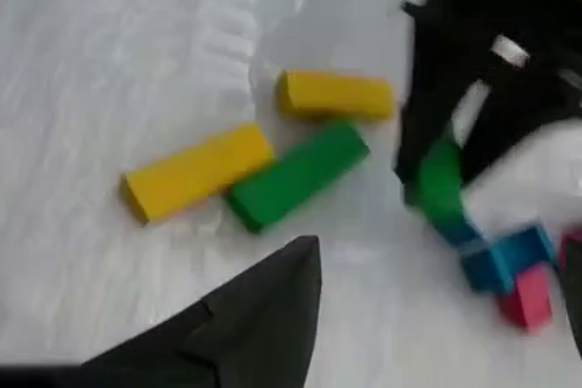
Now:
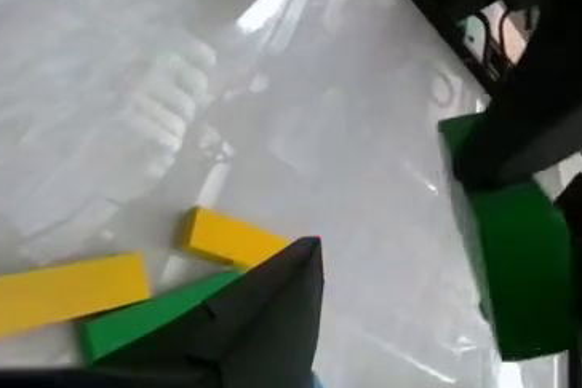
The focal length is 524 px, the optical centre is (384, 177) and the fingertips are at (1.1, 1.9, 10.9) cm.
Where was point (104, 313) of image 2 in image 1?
[245, 180]
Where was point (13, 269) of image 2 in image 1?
[159, 156]
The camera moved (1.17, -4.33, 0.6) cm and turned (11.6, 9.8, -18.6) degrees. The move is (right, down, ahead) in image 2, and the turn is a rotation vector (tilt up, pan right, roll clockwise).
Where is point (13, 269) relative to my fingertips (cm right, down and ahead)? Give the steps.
Same point in image 1: (159, 156)
Lens distortion: small
With the camera's turn undone = (159, 156) rotated by (-11.6, -9.8, 18.6) degrees = (48, 171)
Shift in y = 171 - 269 = -98 px
Pixels from centre = 171 - 177 = -6 px
Depth = (focal length * move down - pixels from centre * move ahead) / shift = (524 * (-4.33) - (-6) * 0.6) / (-98) = (-2268.92 - (-3.6)) / (-98) = -2265.32 / (-98) = 23.1 cm
Right of the camera: about -16.6 cm
Down from the camera: about 4.1 cm
Offset = (right, down, depth) - fingertips = (-16.6, 4.1, 23.1) - (1.1, 1.9, 10.9) = (-17.7, 2.2, 12.2) cm
Is that point where the fingertips would close? no
